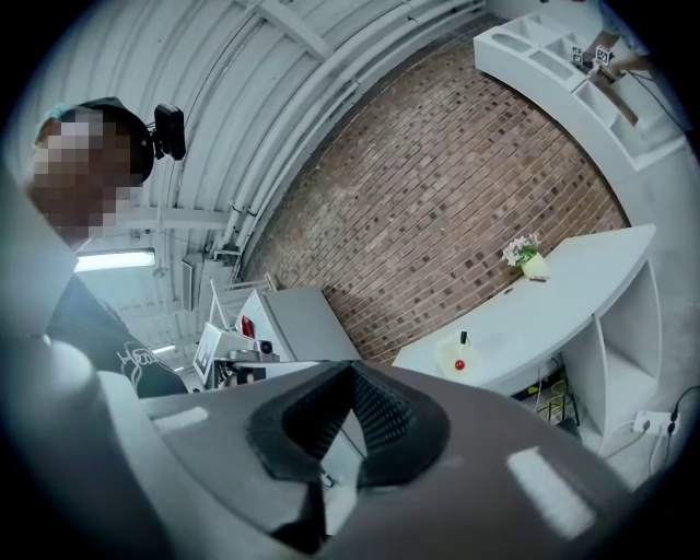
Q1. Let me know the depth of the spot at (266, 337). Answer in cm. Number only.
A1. 85.1

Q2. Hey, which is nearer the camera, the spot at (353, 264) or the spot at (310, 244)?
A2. spot at (353, 264)

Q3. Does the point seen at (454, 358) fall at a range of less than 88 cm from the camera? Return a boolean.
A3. true

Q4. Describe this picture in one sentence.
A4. A wide-angle view past a dark gripper shows a room with a brick wall, white furniture, a small pot of flowers and a person in a cap with a blurred face.

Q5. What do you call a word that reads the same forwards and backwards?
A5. A word that reads the same in both directions is called a palindrome.

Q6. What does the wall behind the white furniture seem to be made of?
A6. Brick, or something made to look like it

